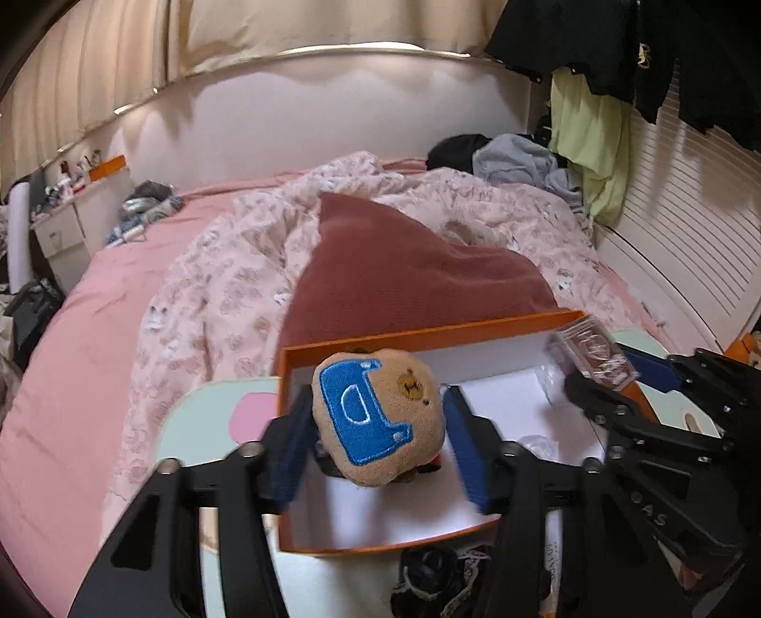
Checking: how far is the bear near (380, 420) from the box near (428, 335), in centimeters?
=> Close to 10.9 cm.
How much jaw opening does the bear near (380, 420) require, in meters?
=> The bear near (380, 420): about 0.046 m.
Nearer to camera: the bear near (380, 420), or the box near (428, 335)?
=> The nearer one is the bear.
